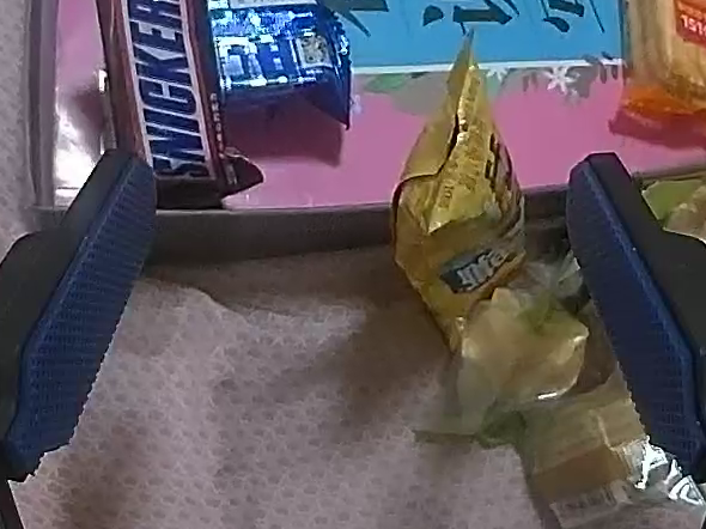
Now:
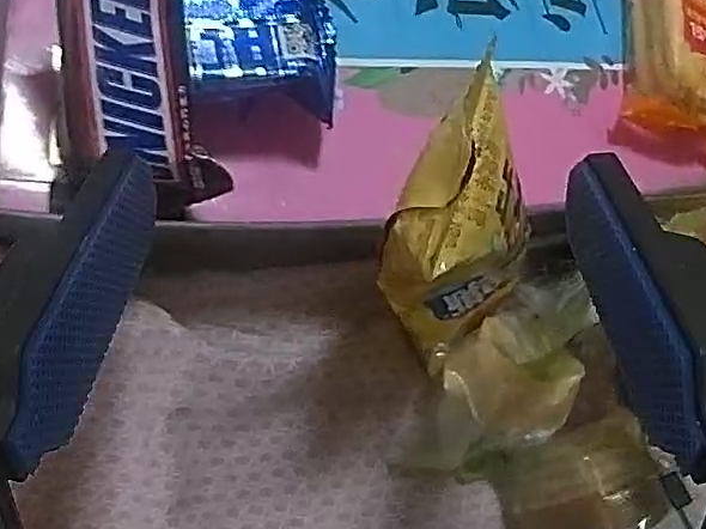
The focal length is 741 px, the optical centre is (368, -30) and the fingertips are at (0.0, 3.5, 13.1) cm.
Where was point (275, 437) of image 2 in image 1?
[310, 408]
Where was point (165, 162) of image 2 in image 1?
[202, 161]
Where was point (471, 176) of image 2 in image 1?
[457, 145]
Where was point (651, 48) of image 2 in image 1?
[646, 42]
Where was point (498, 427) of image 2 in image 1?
[511, 389]
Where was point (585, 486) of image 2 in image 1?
[592, 440]
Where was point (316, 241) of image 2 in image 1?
[335, 225]
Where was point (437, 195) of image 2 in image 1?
[430, 165]
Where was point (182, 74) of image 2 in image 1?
[213, 85]
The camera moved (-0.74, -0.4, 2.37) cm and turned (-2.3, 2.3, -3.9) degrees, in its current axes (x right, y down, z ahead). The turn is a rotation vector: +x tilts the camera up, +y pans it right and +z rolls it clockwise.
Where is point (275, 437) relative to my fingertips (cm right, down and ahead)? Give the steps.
Same point in image 1: (310, 408)
Lens distortion: too large to triangulate
Depth by eye ≈ 14.6 cm
Right of the camera ≈ -2.1 cm
Down from the camera ≈ 10.8 cm
Offset = (right, down, depth) - fingertips = (-2.1, 10.8, 14.6) - (0.0, 3.5, 13.1) = (-2.1, 7.3, 1.5) cm
Between the fingers? no
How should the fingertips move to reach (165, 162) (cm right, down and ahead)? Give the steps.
Same point in image 1: (202, 161)
Lens distortion: small
Corrected for the turn = (202, 161) rotated by (2.3, -2.3, 3.9) degrees = (160, 119)
Parallax in y = 119 - 162 = -43 px
Pixels from centre = 119 - (-30) = 149 px
Depth = (focal length · move down - pixels from centre · move ahead) / parallax = (741 · (-0.4) - 149 · 2.37) / (-43) = (-296.4 - 353.13) / (-43) = -649.53 / (-43) = 15.1 cm
Right of the camera ≈ -4.3 cm
Down from the camera ≈ 4.1 cm
Offset = (right, down, depth) - fingertips = (-4.3, 4.1, 15.1) - (0.0, 3.5, 13.1) = (-4.3, 0.6, 2.0) cm
Between the fingers? no
